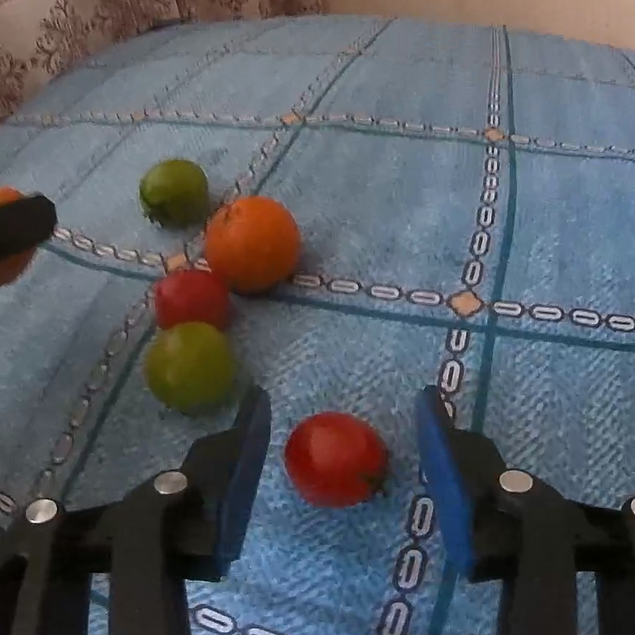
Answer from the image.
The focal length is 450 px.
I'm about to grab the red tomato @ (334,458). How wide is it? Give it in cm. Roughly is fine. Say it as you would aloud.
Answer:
Three centimetres
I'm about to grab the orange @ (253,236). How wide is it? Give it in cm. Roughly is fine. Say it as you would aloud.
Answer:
Four centimetres
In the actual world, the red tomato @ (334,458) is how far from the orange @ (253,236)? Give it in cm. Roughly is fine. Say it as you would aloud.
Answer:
Nine centimetres
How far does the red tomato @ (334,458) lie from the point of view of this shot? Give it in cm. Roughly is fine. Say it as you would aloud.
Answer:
Ten centimetres
